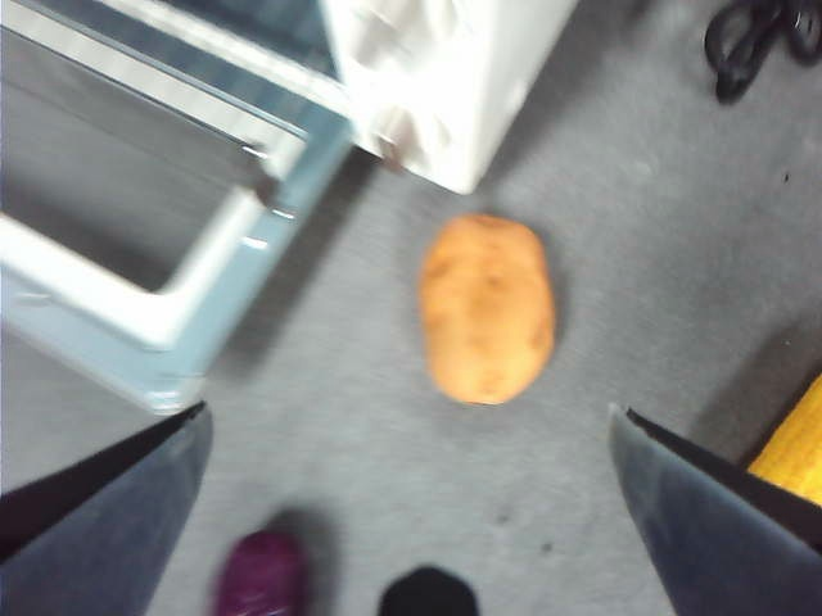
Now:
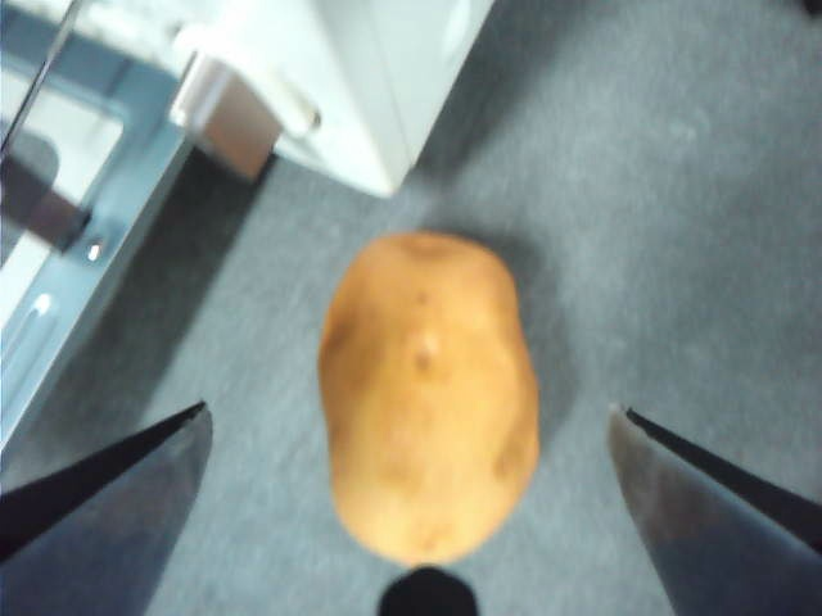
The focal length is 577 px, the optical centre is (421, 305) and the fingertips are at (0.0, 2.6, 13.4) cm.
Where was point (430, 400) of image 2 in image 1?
[496, 302]
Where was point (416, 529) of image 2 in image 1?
[485, 374]
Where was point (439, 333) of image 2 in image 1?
[503, 265]
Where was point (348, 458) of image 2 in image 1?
[445, 336]
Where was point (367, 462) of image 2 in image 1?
[457, 337]
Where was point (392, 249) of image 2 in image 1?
[471, 222]
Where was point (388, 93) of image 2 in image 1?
[484, 132]
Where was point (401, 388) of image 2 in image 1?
[481, 295]
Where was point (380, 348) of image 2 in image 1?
[470, 273]
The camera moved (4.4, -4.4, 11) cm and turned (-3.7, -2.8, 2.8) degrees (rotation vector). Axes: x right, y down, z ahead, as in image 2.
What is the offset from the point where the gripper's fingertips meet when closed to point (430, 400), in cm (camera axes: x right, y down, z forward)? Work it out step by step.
In image 1: (496, 302)
Lens distortion: small
Without the rotation = (496, 302) rotated by (3.7, 2.8, -2.8) degrees = (524, 260)
Disparity in y = 260 - 400 = -140 px
Pixels from centre = 260 - 305 = -45 px
Depth = (focal length * move down - pixels from centre * move ahead) / disparity = (577 * (-4.4) - (-45) * 11) / (-140) = (-2538.8 - (-495)) / (-140) = -2043.8 / (-140) = 14.6 cm
Right of the camera = (x - centre x) * depth / focal length = (430 - 421) * 14.6 / 577 = 0.2 cm
Down from the camera = (y - centre y) * depth / focal length = (400 - 305) * 14.6 / 577 = 2.4 cm
From the fingertips = (right, down, depth) - fingertips = (0.2, 2.4, 14.6) - (0.0, 2.6, 13.4) = (0.2, -0.2, 1.2) cm
Between the fingers? maybe
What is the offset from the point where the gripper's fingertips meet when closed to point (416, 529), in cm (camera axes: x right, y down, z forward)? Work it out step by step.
In image 1: (485, 374)
Lens distortion: small
Without the rotation = (485, 374) rotated by (3.7, 2.8, -2.8) degrees = (516, 333)
Disparity in y = 333 - 529 = -196 px
Pixels from centre = 333 - 305 = 28 px
Depth = (focal length * move down - pixels from centre * move ahead) / disparity = (577 * (-4.4) - 28 * 11) / (-196) = (-2538.8 - 308) / (-196) = -2846.8 / (-196) = 14.5 cm
Right of the camera = (x - centre x) * depth / focal length = (416 - 421) * 14.5 / 577 = -0.1 cm
Down from the camera = (y - centre y) * depth / focal length = (529 - 305) * 14.5 / 577 = 5.6 cm
From the fingertips = (right, down, depth) - fingertips = (-0.1, 5.6, 14.5) - (0.0, 2.6, 13.4) = (-0.1, 3.0, 1.1) cm
Between the fingers? no
